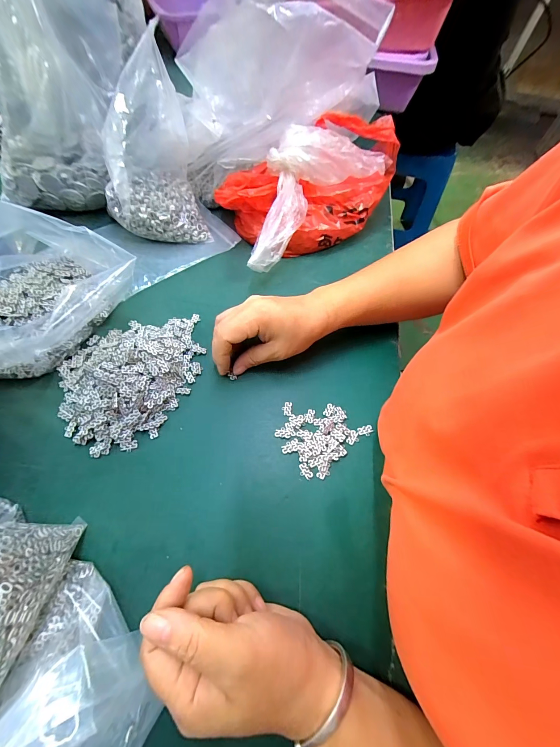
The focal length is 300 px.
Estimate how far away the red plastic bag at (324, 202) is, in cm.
40.7
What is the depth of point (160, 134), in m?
0.321
